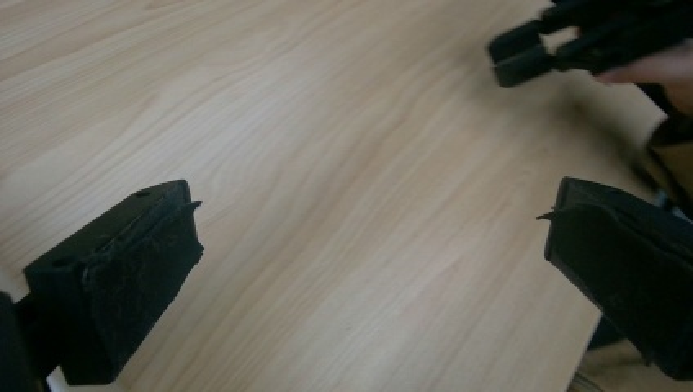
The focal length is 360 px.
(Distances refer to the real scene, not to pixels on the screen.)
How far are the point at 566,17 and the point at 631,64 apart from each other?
0.062 meters

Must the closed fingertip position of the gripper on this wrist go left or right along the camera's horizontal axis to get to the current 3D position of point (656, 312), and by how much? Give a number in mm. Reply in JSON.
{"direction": "right", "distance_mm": 49}

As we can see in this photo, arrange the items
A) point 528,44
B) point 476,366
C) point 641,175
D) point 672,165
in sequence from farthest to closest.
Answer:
point 641,175
point 672,165
point 528,44
point 476,366

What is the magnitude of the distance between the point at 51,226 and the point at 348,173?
184 millimetres

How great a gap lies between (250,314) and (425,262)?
0.126 m

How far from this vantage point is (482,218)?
0.287m

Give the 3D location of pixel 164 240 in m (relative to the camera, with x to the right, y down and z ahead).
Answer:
(-0.039, 0.009, 0.075)

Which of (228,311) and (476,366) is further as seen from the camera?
(476,366)

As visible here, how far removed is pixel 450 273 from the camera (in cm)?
26.2

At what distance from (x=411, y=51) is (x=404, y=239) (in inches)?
7.03

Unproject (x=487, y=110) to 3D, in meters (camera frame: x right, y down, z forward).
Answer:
(0.132, -0.080, 0.330)

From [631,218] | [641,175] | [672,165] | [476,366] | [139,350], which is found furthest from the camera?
[641,175]

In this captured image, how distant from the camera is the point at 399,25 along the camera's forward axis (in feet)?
1.096

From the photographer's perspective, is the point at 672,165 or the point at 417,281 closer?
the point at 417,281

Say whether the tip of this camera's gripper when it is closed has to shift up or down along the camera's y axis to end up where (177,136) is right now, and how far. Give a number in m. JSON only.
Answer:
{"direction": "up", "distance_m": 0.036}

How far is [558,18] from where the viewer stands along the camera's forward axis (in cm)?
28.4

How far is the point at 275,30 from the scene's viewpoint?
0.949 ft

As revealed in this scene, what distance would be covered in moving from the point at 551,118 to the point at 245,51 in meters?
0.296

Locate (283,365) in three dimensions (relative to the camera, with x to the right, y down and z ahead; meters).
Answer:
(-0.038, 0.101, 0.211)

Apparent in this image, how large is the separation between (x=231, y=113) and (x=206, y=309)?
0.134 meters

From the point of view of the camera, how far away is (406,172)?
11.03 inches

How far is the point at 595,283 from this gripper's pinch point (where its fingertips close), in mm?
63

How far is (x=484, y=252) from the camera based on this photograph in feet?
0.909

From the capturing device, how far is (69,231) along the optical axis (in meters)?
0.200

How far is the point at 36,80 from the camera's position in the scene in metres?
0.222

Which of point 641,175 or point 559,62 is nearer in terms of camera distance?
point 559,62

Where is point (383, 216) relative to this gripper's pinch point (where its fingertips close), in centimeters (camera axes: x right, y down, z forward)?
(2.2, 1.9, 15.4)
